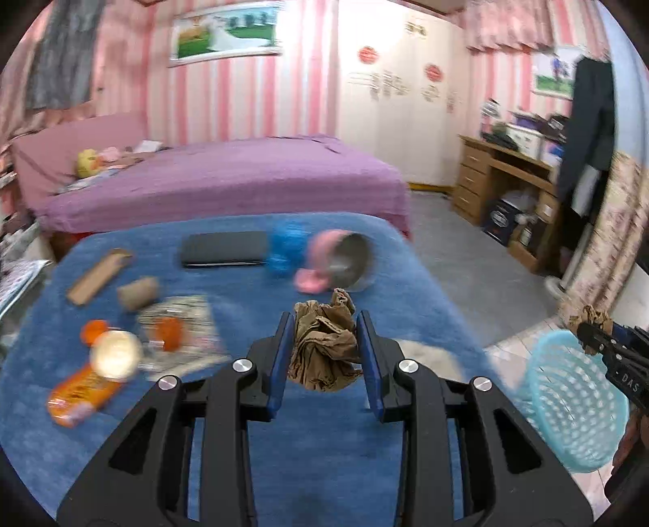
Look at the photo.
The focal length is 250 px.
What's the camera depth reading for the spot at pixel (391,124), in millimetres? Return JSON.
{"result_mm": 2182}
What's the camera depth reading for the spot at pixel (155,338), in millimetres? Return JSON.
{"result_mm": 216}
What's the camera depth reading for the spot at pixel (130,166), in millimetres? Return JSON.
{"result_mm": 1441}
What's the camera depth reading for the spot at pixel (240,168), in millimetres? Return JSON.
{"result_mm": 1052}
